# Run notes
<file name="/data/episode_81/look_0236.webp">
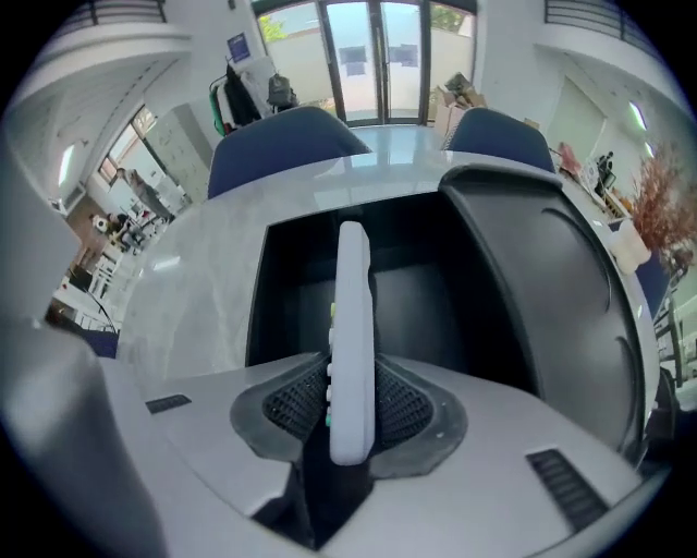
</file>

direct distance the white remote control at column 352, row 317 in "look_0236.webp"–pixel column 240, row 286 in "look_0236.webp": 12.8 centimetres.
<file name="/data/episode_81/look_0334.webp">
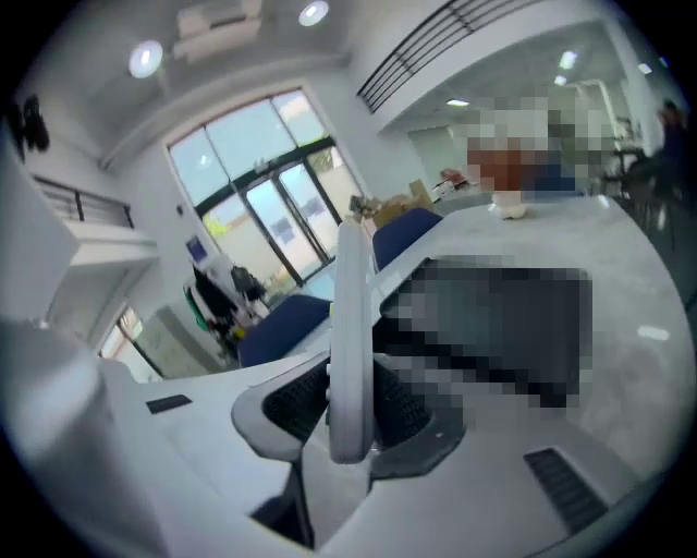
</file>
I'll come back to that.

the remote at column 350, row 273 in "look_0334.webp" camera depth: 9.8 centimetres.
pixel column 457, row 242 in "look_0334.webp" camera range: 41.4 centimetres.
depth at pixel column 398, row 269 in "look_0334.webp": 47.9 centimetres.
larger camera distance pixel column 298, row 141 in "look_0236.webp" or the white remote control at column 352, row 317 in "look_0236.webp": Pixel column 298, row 141 in "look_0236.webp".
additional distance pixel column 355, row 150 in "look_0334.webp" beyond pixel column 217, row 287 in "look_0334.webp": 76.8 centimetres.
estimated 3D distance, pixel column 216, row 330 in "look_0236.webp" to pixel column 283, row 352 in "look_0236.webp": 9.1 centimetres.
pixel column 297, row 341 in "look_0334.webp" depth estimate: 46.5 centimetres.
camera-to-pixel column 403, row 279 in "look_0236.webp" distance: 12.7 centimetres.
